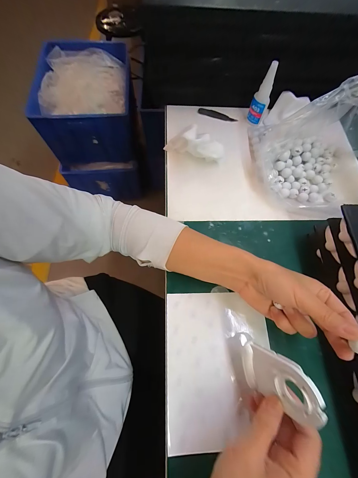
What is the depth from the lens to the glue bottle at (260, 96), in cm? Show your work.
Edge pixels: (277, 60), (251, 124)
Actual size across the line of sight ≈ 13.1 cm
Size in pixels = √((277 − 251)² + (124 − 60)²) = 69 px
Focal length ≈ 210 px
Distance = focal length × actual size / size in pixels = 210 × 13.1 / 69 = 39.9 cm
